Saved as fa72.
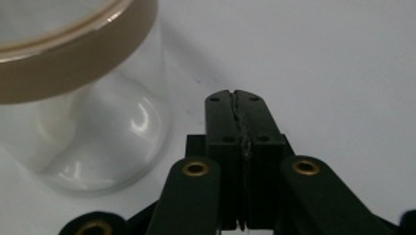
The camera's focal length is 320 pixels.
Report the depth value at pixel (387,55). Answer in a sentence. In camera coordinates, pixel (387,55) has a depth of 20 cm.
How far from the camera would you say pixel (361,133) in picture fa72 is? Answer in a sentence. The distance between the lens and pixel (361,133) in picture fa72 is 17 cm.
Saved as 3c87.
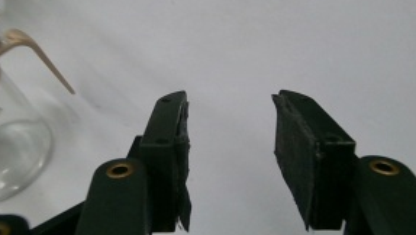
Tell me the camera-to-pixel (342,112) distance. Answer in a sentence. The range from the camera to pixel (342,112) is 24 cm.
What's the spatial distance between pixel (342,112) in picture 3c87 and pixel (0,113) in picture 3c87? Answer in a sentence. The straight-line distance between pixel (342,112) in picture 3c87 and pixel (0,113) in picture 3c87 is 24 cm.
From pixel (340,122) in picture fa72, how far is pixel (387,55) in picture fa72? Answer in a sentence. The vector from pixel (340,122) in picture fa72 to pixel (387,55) in picture fa72 has a length of 7 cm.
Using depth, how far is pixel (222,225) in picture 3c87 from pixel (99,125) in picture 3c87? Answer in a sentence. A straight line from pixel (222,225) in picture 3c87 to pixel (99,125) in picture 3c87 would be 13 cm long.
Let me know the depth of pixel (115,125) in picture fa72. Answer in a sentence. The distance between the lens and pixel (115,125) in picture fa72 is 17 cm.
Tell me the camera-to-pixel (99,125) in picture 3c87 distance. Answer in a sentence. Seen from the camera, pixel (99,125) in picture 3c87 lies at a depth of 26 cm.
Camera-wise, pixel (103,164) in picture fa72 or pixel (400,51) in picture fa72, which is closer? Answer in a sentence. Of pixel (103,164) in picture fa72 and pixel (400,51) in picture fa72, the shallower in depth is pixel (103,164) in picture fa72.
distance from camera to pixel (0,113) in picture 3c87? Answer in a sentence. From the lens, pixel (0,113) in picture 3c87 is about 20 cm away.
